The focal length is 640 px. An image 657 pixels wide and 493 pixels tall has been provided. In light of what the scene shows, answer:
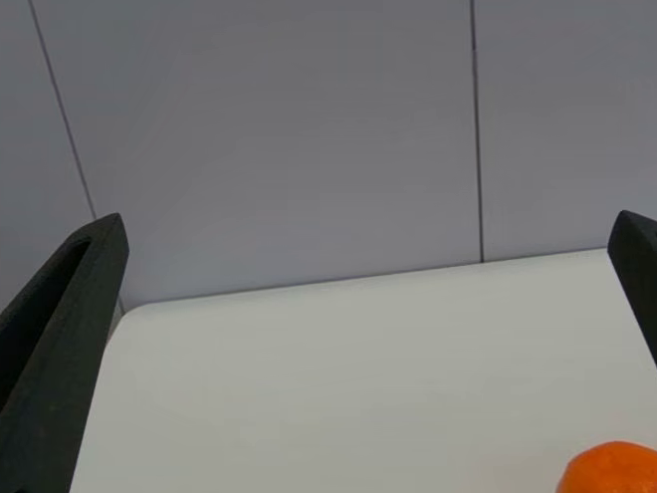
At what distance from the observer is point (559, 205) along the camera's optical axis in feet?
2.191

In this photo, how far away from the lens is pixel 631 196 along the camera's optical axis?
2.177 feet

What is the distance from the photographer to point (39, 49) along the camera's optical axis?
604 mm

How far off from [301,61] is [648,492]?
460mm

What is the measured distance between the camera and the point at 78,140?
2.106ft

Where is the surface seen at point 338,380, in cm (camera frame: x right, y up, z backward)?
(0.8, -11.2, -53.2)

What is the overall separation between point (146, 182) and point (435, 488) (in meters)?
0.418

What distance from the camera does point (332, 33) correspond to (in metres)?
0.599

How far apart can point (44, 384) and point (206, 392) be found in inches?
18.90

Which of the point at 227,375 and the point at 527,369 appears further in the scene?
the point at 227,375

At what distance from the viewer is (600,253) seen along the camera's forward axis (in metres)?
0.665

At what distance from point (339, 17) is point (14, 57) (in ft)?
1.014

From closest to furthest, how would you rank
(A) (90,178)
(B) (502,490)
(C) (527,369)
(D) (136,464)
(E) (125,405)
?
1. (B) (502,490)
2. (D) (136,464)
3. (C) (527,369)
4. (E) (125,405)
5. (A) (90,178)

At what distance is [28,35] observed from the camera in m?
0.598

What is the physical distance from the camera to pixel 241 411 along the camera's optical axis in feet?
1.687

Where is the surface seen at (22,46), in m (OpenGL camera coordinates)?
(-0.287, 0.187, -0.603)

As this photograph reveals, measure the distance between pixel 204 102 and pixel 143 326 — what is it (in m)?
0.237

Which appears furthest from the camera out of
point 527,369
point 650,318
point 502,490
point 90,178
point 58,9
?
point 90,178

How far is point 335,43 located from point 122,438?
0.394 meters

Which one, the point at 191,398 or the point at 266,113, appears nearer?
the point at 191,398

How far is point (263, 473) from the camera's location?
44.8 cm

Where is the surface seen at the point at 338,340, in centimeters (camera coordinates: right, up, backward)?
(0.9, -8.6, -58.9)

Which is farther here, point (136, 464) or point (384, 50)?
point (384, 50)
